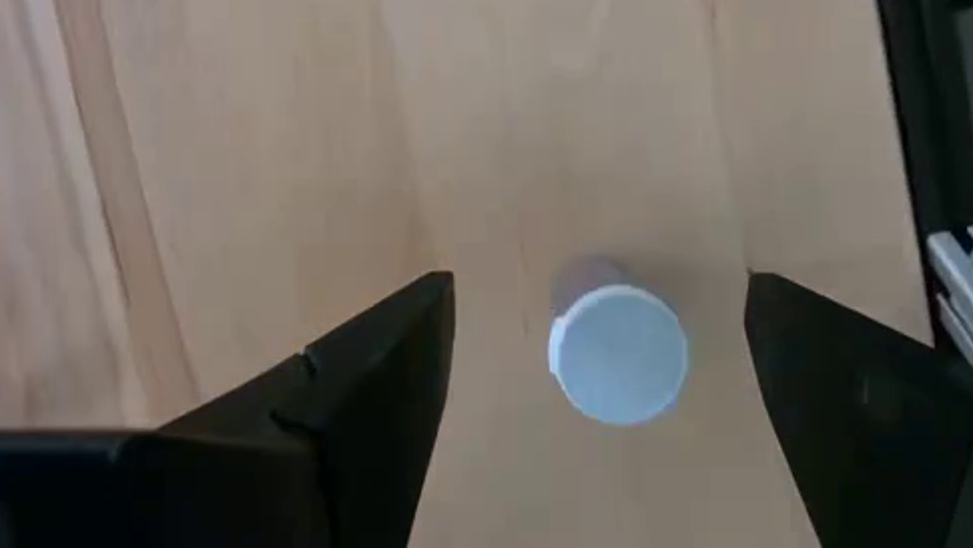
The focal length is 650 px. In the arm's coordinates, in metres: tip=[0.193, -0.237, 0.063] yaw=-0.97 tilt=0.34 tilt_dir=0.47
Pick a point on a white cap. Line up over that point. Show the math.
White cap: pixel (618, 340)
Where the gripper would land: (598, 284)
Offset right in the picture ≈ 0.004 m
Offset up in the picture ≈ -0.011 m
Picture right, in the arm's axes = (cos(yaw), sin(yaw)) = (cos(-0.97), sin(-0.97)) = (0.565, -0.825)
Picture up, in the arm's axes = (-sin(yaw), cos(yaw)) = (0.825, 0.565)
Move = offset right × picture right + offset up × picture up = 0.004 × (0.565, -0.825) + (-0.011) × (0.825, 0.565) = (-0.007, -0.010) m
Target = tip + move = (0.193, -0.237) + (-0.007, -0.010) = (0.186, -0.247) m
Distance to move = √((-0.007)² + (-0.010)²) = 0.012 m
Lined up already (within 0.02 m)? 0.012 < 0.02, so yes
